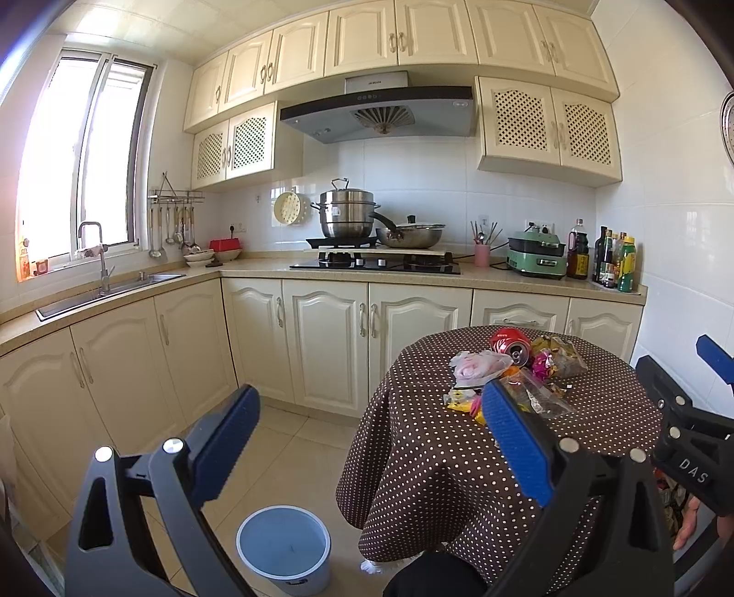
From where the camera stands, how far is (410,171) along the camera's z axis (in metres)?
1.446

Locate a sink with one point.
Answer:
[114, 290]

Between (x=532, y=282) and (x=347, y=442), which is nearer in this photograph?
(x=532, y=282)

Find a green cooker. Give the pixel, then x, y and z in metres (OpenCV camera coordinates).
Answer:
(537, 255), at (0.680, -0.208, 0.987)

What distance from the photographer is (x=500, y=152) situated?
102.1 centimetres

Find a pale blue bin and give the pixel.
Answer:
[285, 547]

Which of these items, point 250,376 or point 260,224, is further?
point 260,224

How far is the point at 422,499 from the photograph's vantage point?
31.5 cm

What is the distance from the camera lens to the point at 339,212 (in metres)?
1.289

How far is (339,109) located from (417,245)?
0.719 metres

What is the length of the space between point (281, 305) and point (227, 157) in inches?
41.72

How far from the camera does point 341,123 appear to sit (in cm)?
121.2

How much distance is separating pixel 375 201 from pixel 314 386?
41.80 inches

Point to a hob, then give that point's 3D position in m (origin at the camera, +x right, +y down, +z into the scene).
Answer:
(376, 264), at (0.032, -0.181, 1.205)

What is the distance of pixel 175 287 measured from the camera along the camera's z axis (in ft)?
3.414

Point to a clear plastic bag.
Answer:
(477,365)

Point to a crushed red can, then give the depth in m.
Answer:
(510, 345), 0.474 m

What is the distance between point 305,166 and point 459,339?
150.7 centimetres

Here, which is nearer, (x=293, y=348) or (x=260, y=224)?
(x=293, y=348)

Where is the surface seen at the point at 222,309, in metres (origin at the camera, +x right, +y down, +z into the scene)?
(-0.780, 0.012, 1.362)

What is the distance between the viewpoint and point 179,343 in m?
1.073

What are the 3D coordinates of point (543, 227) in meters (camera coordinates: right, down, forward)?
(0.958, -0.438, 1.294)

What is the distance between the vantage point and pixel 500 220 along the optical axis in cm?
136.4
